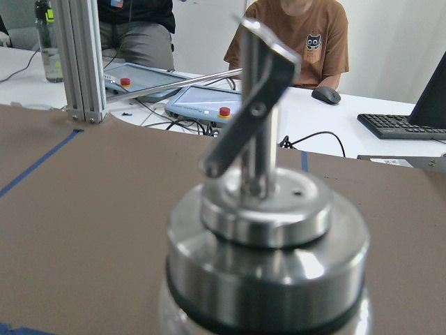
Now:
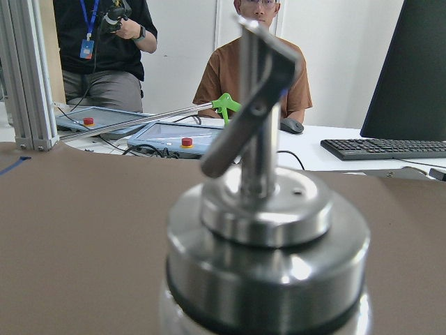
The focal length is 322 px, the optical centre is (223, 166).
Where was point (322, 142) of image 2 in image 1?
[359, 116]
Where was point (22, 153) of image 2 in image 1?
[74, 124]
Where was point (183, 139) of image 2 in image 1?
[221, 109]
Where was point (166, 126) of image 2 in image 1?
[201, 90]
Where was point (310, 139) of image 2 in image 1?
[347, 112]
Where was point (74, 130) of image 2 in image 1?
[111, 90]
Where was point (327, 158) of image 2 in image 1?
[365, 136]
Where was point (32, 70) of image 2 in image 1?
[85, 43]
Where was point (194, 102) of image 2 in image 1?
[225, 59]
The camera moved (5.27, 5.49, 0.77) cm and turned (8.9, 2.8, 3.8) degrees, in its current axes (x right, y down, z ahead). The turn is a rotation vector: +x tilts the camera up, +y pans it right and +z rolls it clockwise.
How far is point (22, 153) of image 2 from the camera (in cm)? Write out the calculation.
In image 1: (74, 124)
Lens distortion: small
With the camera's turn undone = (74, 124) rotated by (-8.9, -2.8, -3.8) degrees = (55, 184)
Disparity in x = 55 − 22 = 33 px
Pixels from centre = 55 − 223 = -168 px
Depth = (focal length × move right − pixels from centre × move ahead) / disparity = (322 × 5.27 − (-168) × 0.77) / 33 = (1696.94 − (-129.36)) / 33 = 1826.3 / 33 = 55.3 cm
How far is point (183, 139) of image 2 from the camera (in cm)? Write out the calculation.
In image 1: (221, 109)
Lens distortion: small
With the camera's turn undone = (221, 109) rotated by (-8.9, -2.8, -3.8) degrees = (203, 160)
Disparity in y = 160 − 139 = 21 px
Pixels from centre = 160 − 166 = -6 px
Depth = (focal length × move down − pixels from centre × move ahead) / disparity = (322 × 5.49 − (-6) × 0.77) / 21 = (1767.78 − (-4.62)) / 21 = 1772.4 / 21 = 84.4 cm
